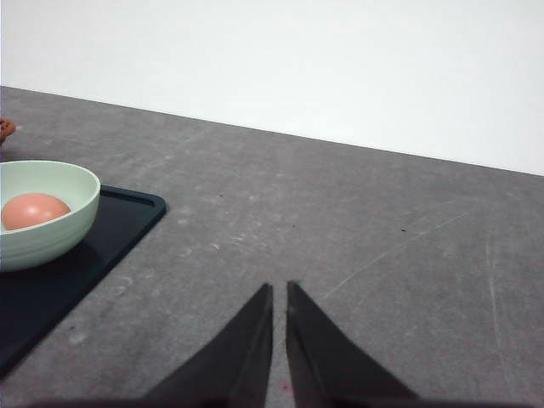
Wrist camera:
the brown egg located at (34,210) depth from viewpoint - 32.4 cm
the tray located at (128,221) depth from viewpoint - 40.3 cm
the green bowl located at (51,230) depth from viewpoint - 28.7 cm
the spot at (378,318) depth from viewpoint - 32.3 cm
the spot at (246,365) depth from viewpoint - 7.7 cm
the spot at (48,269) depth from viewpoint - 32.6 cm
